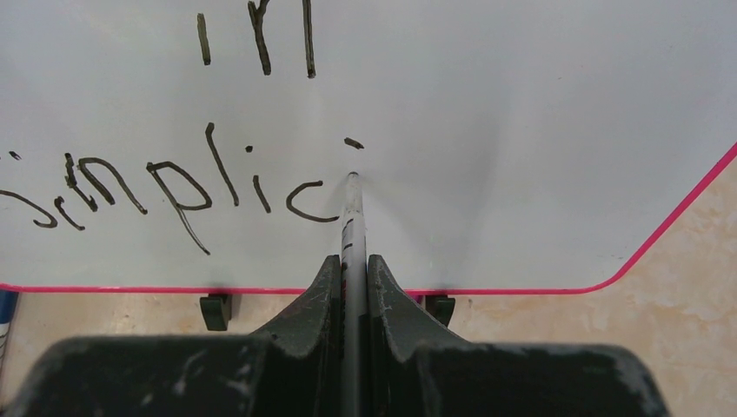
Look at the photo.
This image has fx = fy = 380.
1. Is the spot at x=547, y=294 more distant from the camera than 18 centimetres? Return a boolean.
true
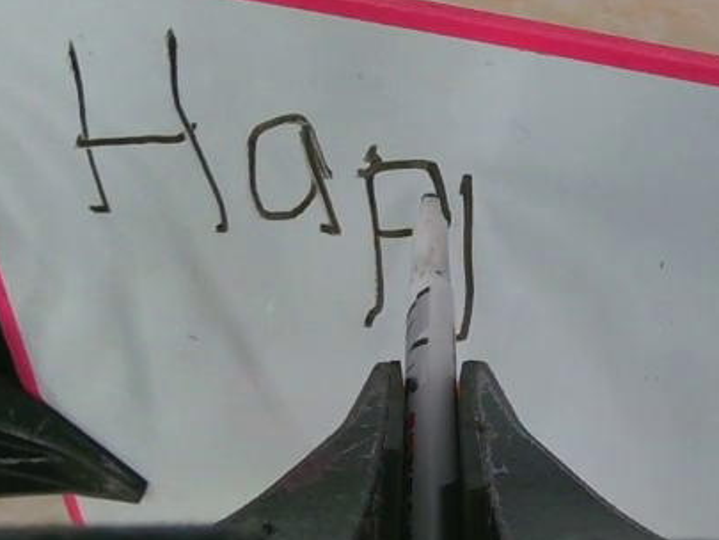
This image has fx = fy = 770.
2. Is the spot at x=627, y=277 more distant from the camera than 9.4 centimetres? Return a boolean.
true
